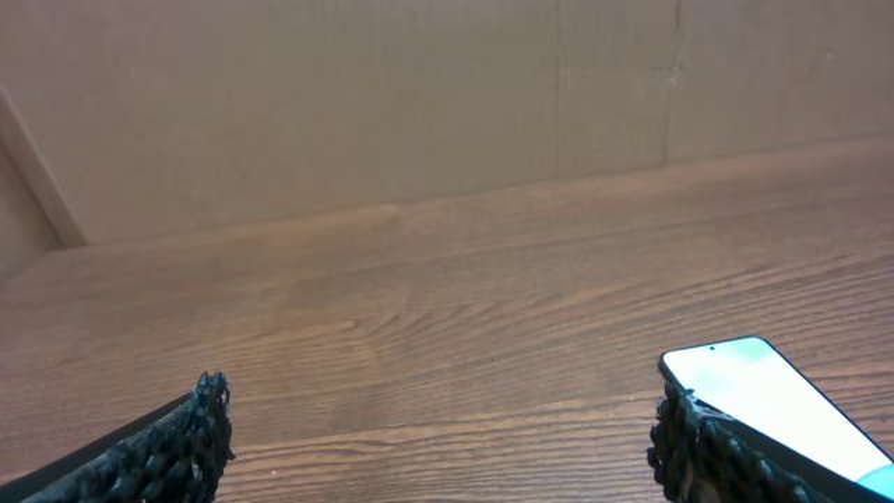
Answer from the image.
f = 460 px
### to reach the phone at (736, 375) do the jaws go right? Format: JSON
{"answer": true}

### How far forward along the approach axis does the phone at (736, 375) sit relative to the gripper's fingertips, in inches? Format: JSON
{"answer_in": 6.1}

